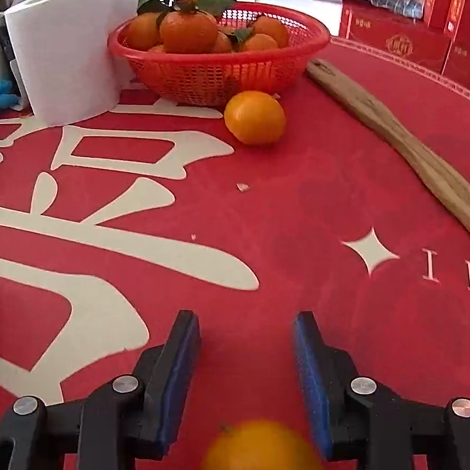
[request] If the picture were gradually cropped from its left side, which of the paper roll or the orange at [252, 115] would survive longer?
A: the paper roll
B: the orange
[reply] B
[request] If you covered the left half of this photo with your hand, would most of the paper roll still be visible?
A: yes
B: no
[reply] B
